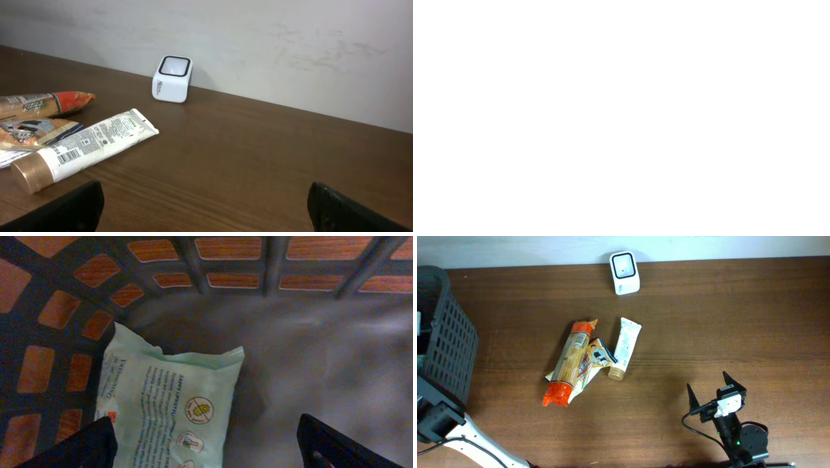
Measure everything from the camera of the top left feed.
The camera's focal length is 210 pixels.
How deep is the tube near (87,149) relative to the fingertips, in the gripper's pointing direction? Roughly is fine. 7 in
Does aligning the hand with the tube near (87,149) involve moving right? no
